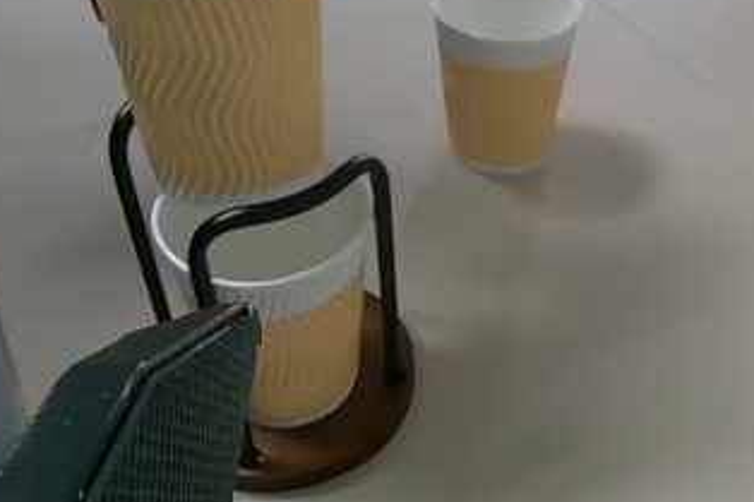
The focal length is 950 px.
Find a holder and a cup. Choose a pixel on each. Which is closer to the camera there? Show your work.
Holder: at (306, 455), depth ~ 34.3 cm
Cup: at (505, 18), depth ~ 46.7 cm
Depths: 34.3 < 46.7
Closer: holder
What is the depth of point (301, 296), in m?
0.305
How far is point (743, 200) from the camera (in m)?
0.474
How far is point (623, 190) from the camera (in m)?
0.474
